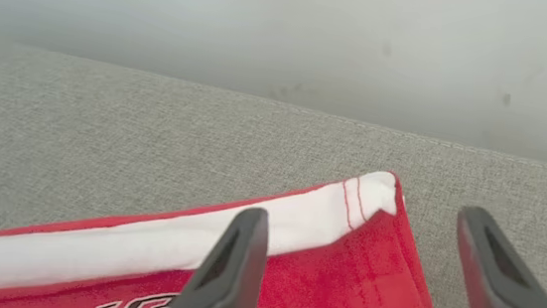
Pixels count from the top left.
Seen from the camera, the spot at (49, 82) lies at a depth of 30.0 centimeters.
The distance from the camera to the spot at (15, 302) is 21.3 centimeters.
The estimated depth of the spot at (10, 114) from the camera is 28.5 centimeters.
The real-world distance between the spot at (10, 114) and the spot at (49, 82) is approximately 2.7 centimeters.
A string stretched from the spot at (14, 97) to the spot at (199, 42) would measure 16.4 centimeters.
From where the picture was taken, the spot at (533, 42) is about 26.0 centimeters away.
